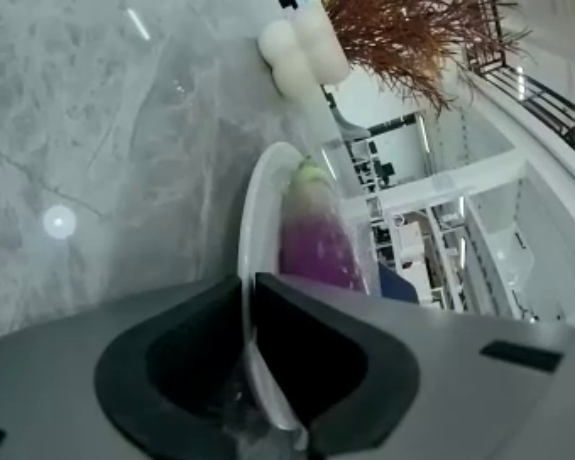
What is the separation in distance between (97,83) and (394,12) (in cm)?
23.8

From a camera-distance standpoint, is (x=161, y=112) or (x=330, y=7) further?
(x=330, y=7)

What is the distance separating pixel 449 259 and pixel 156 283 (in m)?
2.84

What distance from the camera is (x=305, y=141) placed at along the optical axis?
310 mm

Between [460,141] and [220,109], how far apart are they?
18.842 feet

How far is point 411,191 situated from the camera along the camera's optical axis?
293.0cm

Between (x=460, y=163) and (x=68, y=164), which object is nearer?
(x=68, y=164)

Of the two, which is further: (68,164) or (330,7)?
(330,7)

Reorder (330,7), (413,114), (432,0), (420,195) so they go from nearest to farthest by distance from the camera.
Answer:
(432,0), (330,7), (420,195), (413,114)

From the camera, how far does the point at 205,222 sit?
123mm

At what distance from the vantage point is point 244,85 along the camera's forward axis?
0.603 feet

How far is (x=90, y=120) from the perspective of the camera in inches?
2.71

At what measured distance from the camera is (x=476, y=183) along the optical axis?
2.61 metres

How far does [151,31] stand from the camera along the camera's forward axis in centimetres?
9.4

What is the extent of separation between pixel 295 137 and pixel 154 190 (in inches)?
8.21

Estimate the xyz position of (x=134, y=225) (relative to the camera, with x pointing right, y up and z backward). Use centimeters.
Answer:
(-5.6, -0.1, -8.6)

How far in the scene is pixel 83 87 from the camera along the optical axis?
65 mm

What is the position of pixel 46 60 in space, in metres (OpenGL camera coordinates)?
(-0.082, 0.052, -0.050)

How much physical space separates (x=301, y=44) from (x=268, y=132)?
0.335 ft

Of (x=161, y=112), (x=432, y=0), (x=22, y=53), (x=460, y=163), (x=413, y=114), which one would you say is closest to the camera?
(x=22, y=53)

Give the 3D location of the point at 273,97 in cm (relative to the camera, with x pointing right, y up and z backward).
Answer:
(-1.2, 13.6, -24.0)

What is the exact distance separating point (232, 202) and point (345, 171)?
0.45m

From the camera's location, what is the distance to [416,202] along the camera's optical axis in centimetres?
286.9
